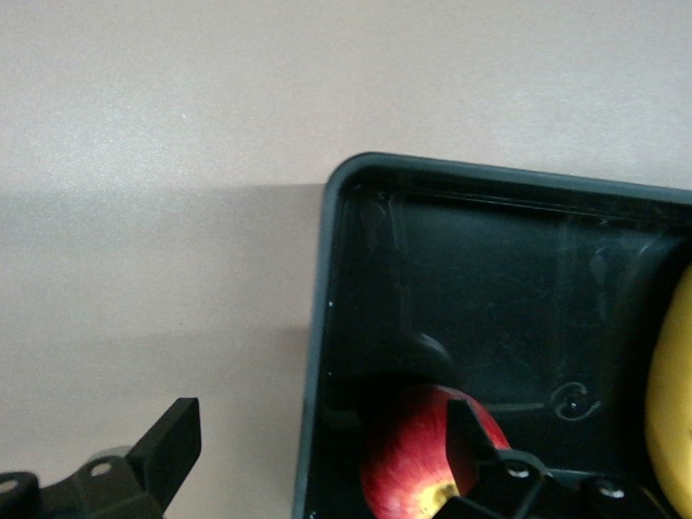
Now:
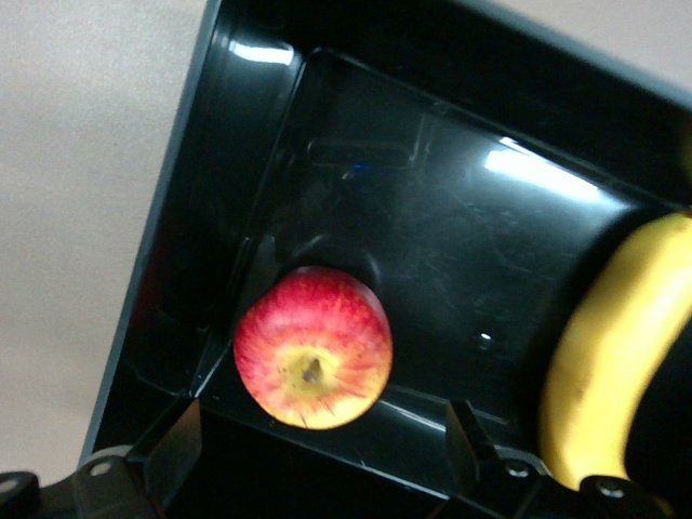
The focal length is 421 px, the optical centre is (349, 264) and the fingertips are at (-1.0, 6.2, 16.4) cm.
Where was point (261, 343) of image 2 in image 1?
[399, 493]
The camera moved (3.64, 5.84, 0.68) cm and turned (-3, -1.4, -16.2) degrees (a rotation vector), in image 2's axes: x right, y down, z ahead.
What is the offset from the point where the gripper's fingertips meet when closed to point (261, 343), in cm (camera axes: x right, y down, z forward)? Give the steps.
Match in image 1: (399, 493)
Lens distortion: small
With the camera's turn undone = (399, 493) rotated by (3, 1.4, 16.2) degrees = (347, 472)
Disparity in y = 472 - 343 = 129 px
Pixels from centre = 472 - 264 = 208 px
Depth = (focal length * move down - pixels from centre * move ahead) / disparity = (421 * 5.84 - 208 * 0.68) / 129 = (2458.64 - 141.44) / 129 = 2317.2 / 129 = 18.0 cm
Right of the camera = (x - centre x) * depth / focal length = (261 - 349) * 18.0 / 421 = -3.8 cm
Down from the camera = (y - centre y) * depth / focal length = (343 - 264) * 18.0 / 421 = 3.4 cm
From the fingertips = (right, down, depth) - fingertips = (-3.8, 3.4, 18.0) - (-1.0, 6.2, 16.4) = (-2.8, -2.8, 1.6) cm
Would the fingertips close on that exact spot? no
